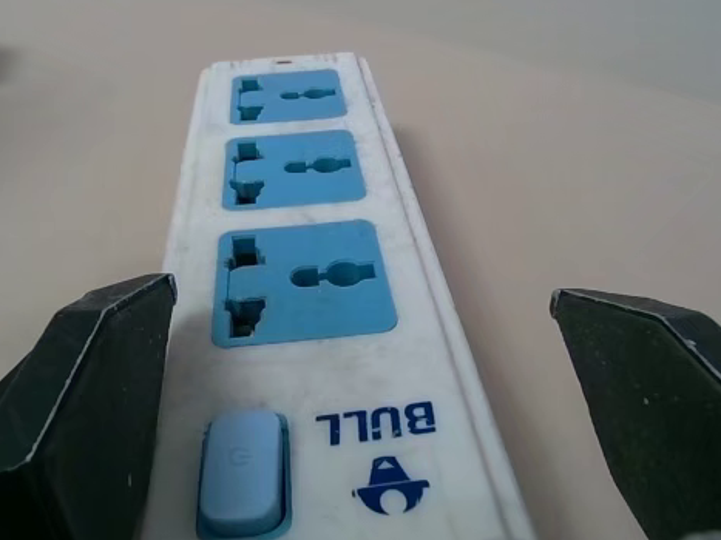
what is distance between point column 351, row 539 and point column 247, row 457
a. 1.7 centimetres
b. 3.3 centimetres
a
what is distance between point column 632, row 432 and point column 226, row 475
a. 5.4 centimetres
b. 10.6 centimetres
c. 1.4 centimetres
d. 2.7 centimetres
a
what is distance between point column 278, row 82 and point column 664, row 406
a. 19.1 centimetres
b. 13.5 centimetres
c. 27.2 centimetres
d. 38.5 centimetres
b
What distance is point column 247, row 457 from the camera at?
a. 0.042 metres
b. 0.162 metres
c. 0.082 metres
c
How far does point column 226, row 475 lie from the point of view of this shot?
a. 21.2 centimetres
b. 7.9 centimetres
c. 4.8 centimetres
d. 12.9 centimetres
b
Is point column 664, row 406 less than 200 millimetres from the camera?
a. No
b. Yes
b
